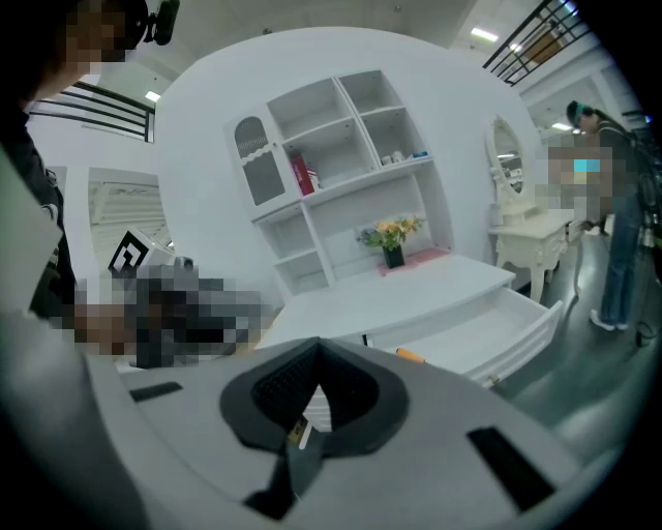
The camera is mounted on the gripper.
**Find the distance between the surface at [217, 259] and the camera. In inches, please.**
45.5 inches.

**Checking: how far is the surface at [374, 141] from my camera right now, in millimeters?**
806 millimeters.

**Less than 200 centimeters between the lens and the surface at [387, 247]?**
Yes.

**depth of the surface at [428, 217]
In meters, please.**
0.866 meters.

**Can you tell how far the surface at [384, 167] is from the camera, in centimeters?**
64.7 centimeters.

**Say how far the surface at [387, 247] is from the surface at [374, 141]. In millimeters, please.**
687 millimeters.

